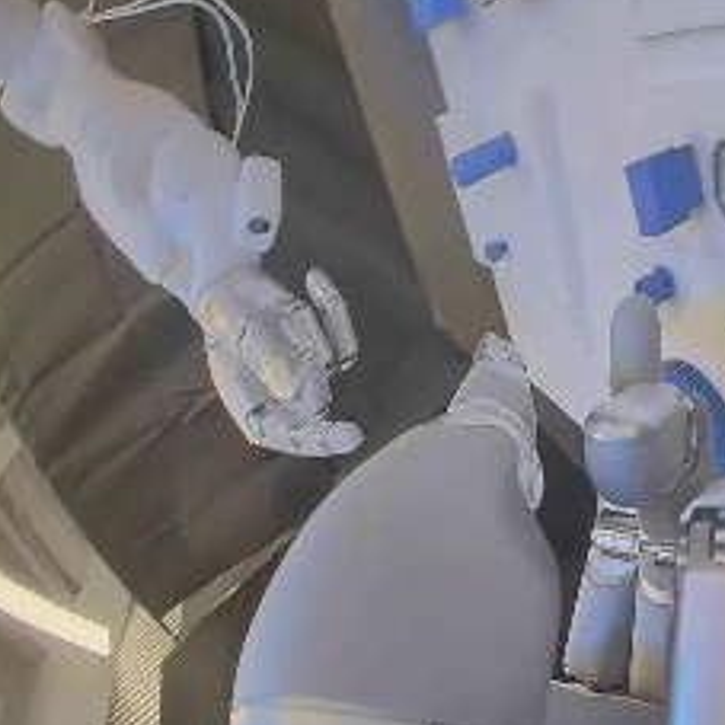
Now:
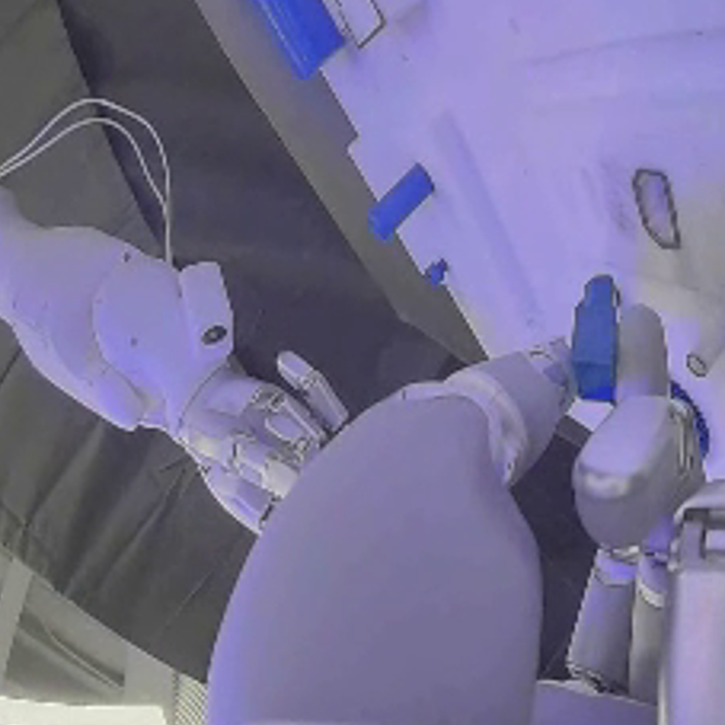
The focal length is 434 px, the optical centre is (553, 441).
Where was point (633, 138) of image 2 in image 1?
[721, 114]
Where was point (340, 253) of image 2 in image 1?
[388, 251]
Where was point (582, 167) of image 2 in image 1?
[668, 143]
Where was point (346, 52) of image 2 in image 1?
[463, 19]
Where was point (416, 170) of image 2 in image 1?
[504, 138]
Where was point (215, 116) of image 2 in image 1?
[302, 79]
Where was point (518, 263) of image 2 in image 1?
[579, 252]
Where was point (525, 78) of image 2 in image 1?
[631, 59]
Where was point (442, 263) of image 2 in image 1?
[501, 244]
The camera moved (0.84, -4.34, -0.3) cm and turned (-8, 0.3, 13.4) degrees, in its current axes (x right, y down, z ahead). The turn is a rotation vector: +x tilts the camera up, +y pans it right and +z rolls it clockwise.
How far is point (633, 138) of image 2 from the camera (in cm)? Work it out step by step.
In image 1: (721, 114)
Lens distortion: too large to triangulate
Estimated depth ≈ 11.1 cm
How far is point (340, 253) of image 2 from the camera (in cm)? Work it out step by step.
In image 1: (388, 251)
Lens distortion: too large to triangulate
Estimated depth ≈ 98.4 cm
